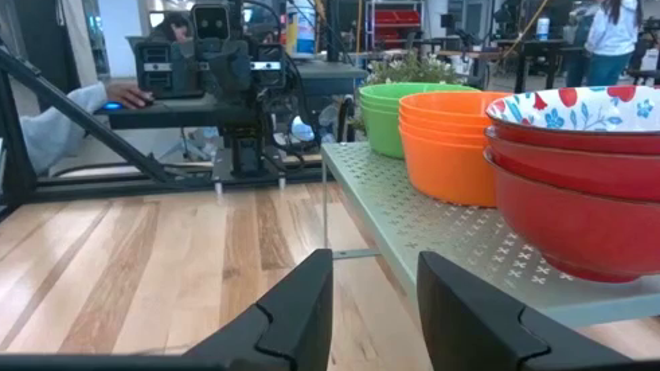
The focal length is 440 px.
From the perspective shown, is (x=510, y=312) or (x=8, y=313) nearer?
(x=510, y=312)

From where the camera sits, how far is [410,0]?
413.3cm

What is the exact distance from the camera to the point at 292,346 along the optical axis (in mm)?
61

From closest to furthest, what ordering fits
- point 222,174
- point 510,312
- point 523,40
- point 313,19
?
1. point 510,312
2. point 222,174
3. point 313,19
4. point 523,40

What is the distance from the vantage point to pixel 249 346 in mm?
60

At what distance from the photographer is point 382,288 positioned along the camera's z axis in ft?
1.49

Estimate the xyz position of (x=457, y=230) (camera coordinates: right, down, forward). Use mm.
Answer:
(79, 28, 269)

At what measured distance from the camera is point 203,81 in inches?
22.85

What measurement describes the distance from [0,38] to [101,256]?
0.37m

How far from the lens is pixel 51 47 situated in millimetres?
3005

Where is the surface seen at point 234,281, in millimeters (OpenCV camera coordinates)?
(-103, 104, 469)

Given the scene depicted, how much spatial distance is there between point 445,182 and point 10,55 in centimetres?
66.1

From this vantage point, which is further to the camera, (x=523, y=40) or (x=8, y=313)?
(x=523, y=40)

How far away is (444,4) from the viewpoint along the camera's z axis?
4142 millimetres

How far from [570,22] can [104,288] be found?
446.8 cm

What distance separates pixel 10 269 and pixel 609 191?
0.59 meters

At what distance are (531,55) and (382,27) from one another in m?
1.43

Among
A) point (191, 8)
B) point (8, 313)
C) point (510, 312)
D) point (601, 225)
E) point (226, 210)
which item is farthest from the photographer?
point (226, 210)

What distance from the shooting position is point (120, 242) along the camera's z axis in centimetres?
56.0

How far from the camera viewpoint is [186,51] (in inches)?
21.65

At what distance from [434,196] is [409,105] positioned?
7.1 cm

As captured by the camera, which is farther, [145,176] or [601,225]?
[145,176]

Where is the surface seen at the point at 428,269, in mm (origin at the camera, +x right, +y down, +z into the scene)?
(22, 18, 95)
